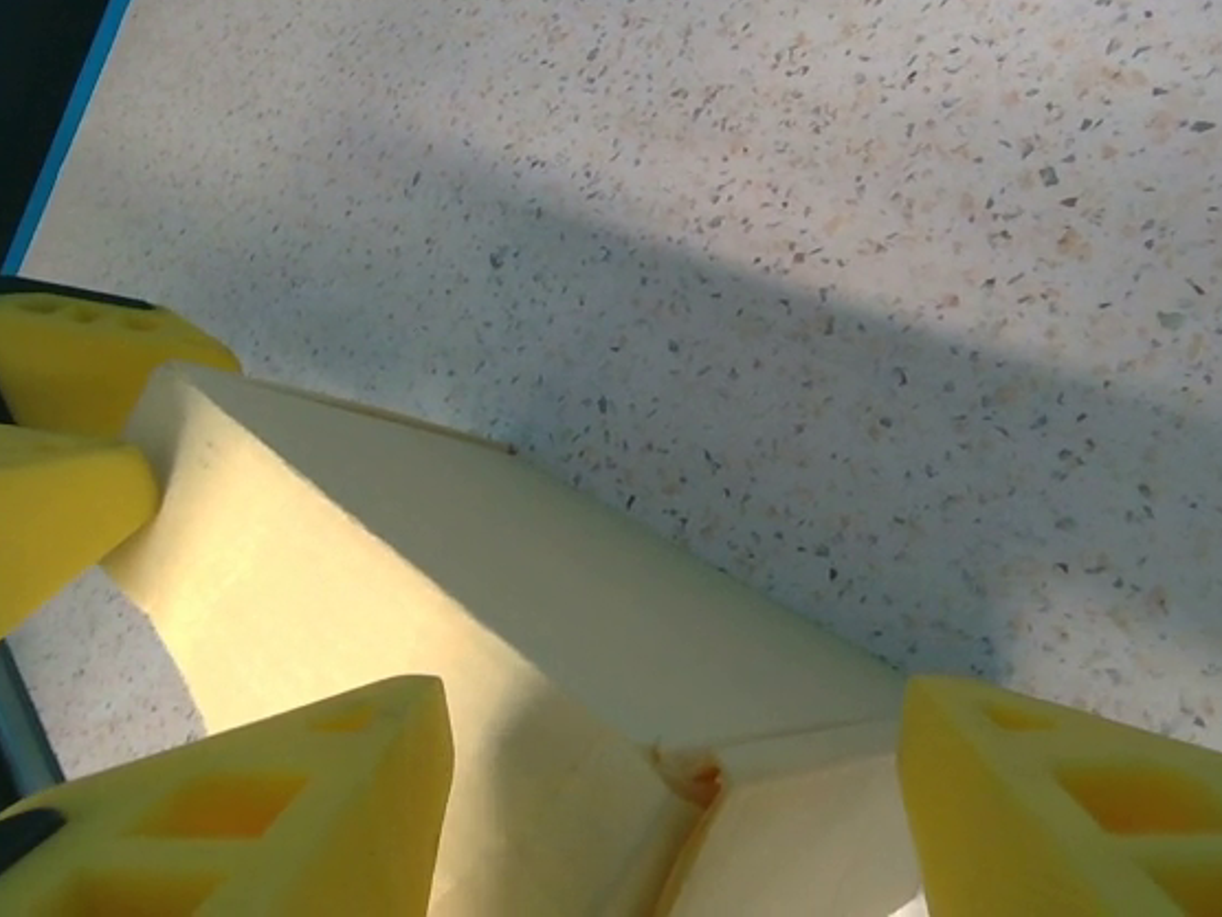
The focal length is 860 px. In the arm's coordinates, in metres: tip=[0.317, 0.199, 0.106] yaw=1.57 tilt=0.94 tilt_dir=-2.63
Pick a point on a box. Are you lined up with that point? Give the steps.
Box: at (394, 546)
Going straight down, the gripper lands at: (678, 717)
Error right in the image ≈ -0.044 m
Error up in the image ≈ 0.022 m
Image right, in the arm's axes = (cos(yaw), sin(yaw)) = (cos(1.57), sin(1.57)) = (0.001, 1.000)
Image up, in the arm's axes = (-sin(yaw), cos(yaw)) = (-1.000, 0.001)
Move = error right × image right + error up × image up = -0.044 × (0.001, 1.000) + 0.022 × (-1.000, 0.001) = (-0.022, -0.044) m
Target = tip + move = (0.317, 0.199) + (-0.022, -0.044) = (0.295, 0.155) m
Distance to move = √((-0.022)² + (-0.044)²) = 0.049 m
Lined up (within 0.02 m)? 0.049 ≥ 0.02, so no
